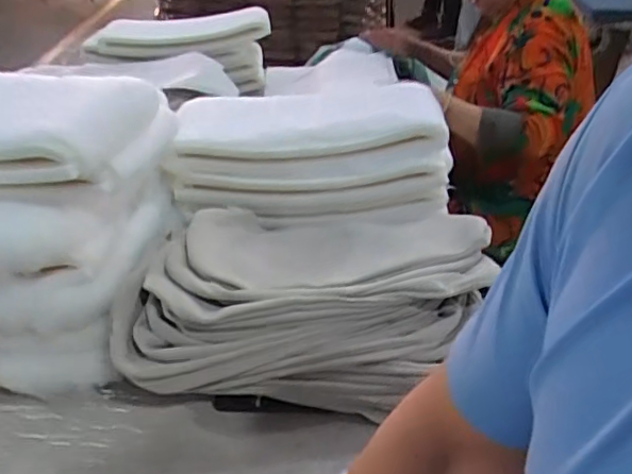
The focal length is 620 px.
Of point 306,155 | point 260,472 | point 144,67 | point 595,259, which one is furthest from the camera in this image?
point 144,67

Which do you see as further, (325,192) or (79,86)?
(325,192)

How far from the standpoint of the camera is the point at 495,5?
4.577 feet

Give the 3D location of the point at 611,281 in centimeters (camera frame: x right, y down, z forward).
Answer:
(12.6, 1.9, 26.5)

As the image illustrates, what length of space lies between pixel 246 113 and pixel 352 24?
5.601 ft

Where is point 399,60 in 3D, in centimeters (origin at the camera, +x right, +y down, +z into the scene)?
(22.7, -48.1, 168.1)

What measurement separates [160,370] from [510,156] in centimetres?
97.6

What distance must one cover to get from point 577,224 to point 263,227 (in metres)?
0.756

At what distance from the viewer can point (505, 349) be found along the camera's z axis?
0.364 meters

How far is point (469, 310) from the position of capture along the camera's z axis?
839mm

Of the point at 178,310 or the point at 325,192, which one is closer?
the point at 178,310

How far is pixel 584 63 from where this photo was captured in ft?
4.350

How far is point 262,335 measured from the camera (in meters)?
0.762

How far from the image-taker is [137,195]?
935 millimetres

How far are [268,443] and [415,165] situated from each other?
1.605 ft

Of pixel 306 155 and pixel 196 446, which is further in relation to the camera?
pixel 306 155

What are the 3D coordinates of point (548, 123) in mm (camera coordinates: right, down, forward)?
(480, -234, 1279)

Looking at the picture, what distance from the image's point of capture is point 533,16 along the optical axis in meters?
1.276

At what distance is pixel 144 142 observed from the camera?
91.7 centimetres

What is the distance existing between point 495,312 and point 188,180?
72.6 cm

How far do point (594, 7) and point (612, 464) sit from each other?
2.084 m

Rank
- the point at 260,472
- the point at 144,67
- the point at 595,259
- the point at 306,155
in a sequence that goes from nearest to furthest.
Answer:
1. the point at 595,259
2. the point at 260,472
3. the point at 306,155
4. the point at 144,67

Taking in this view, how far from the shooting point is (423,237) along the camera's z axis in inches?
34.63
